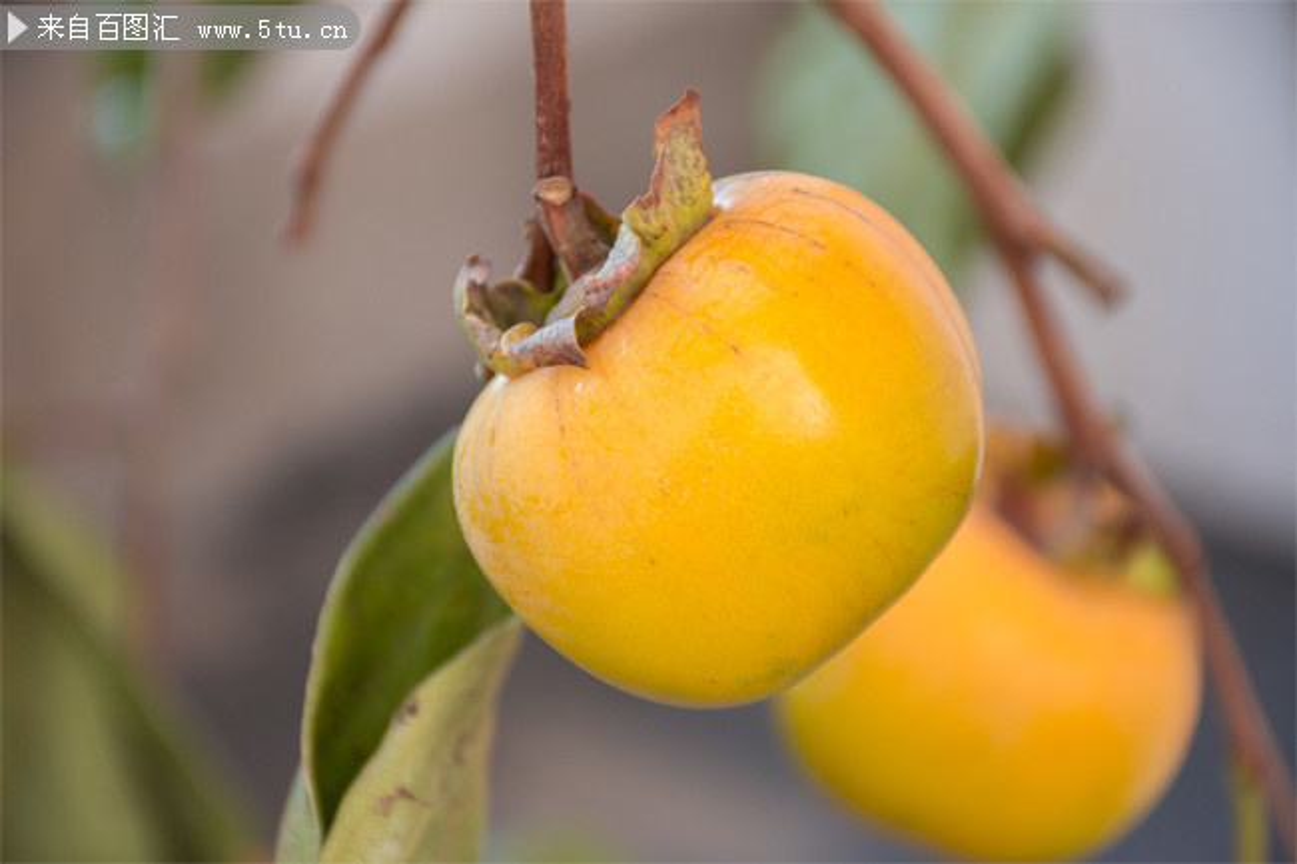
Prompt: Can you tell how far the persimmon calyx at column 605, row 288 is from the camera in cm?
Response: 22.8

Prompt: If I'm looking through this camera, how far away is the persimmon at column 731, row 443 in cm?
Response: 22.2

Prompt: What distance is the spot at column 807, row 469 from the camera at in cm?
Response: 22.3

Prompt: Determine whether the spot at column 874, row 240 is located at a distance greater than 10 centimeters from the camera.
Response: yes

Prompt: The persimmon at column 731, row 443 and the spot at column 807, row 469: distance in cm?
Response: 1.0

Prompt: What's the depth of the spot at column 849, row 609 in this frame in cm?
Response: 23.2

